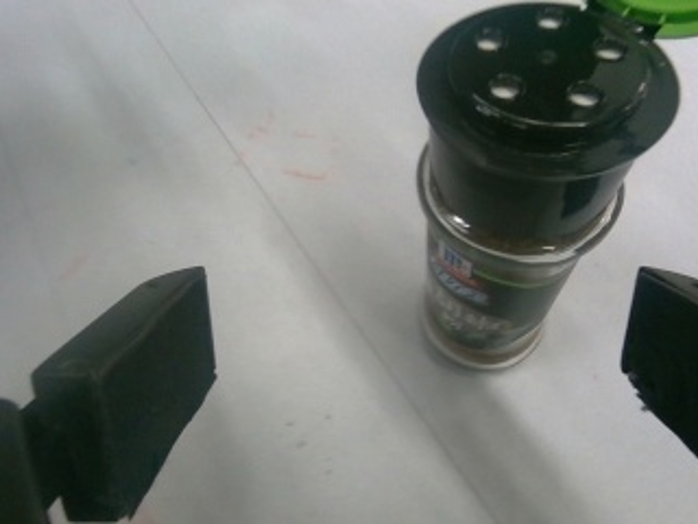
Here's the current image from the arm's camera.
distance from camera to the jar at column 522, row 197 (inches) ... 3.0
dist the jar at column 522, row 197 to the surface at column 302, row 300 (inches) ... 4.4
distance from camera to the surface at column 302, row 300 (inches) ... 7.0
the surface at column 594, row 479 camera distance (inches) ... 5.3
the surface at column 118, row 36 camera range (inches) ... 10.9
